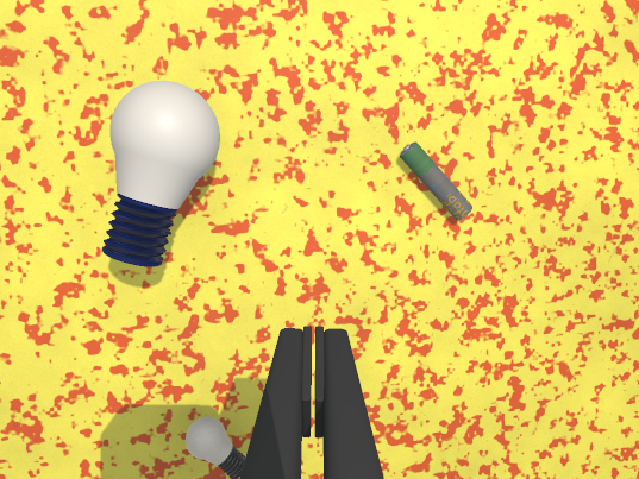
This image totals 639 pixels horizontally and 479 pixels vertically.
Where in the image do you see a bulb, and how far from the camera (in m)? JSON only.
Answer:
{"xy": [156, 165], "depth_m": 0.185}

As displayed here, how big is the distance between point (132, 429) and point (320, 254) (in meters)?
0.128

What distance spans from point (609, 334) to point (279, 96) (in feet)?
0.730

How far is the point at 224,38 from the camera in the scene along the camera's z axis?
22.0cm

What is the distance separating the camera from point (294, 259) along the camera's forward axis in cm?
24.0

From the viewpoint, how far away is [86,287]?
8.91 inches

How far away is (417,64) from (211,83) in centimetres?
9.9

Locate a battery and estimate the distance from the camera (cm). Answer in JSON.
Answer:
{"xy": [436, 181], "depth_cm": 23.5}

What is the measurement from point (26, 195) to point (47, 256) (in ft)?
0.095

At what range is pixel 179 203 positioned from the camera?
202 millimetres

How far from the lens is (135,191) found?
19.0 centimetres

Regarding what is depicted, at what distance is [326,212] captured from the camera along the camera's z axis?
0.239 m

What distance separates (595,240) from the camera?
264 millimetres

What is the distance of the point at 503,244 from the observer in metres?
0.256

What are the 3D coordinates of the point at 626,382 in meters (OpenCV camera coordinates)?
(0.175, 0.081, 0.281)

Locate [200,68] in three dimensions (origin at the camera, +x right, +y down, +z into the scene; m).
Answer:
(-0.055, -0.078, 0.220)
